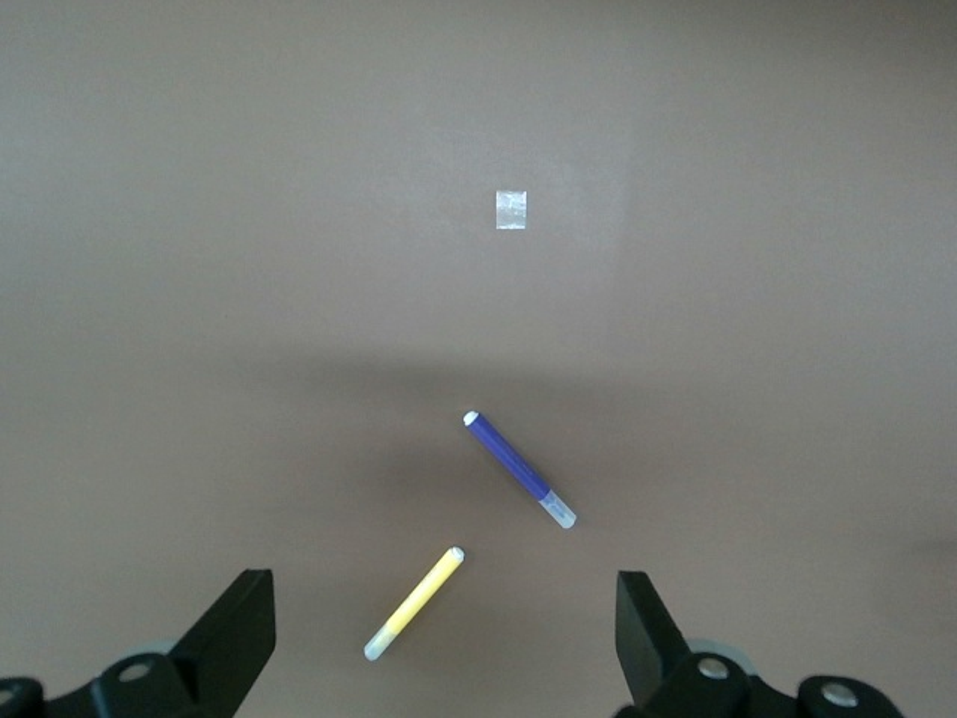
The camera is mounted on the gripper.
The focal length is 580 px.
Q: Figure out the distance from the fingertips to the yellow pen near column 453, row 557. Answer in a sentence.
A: It measures 35.7 cm.
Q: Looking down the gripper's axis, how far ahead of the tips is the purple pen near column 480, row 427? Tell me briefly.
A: Looks like 32.4 cm.
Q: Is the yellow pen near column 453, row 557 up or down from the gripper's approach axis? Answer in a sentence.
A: The gripper should go down.
